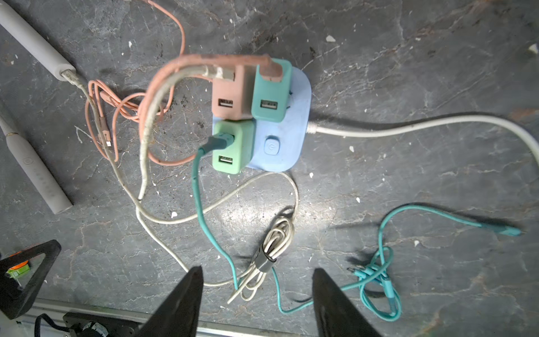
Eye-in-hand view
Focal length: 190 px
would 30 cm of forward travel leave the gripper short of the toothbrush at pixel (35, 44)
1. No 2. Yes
1.
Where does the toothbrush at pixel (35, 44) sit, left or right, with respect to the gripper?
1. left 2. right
1.
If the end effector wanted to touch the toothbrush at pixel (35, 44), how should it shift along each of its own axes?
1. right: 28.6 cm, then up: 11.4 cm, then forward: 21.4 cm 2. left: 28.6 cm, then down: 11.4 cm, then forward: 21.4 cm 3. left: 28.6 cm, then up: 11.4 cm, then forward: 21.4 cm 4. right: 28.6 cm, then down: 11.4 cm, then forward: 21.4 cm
3.
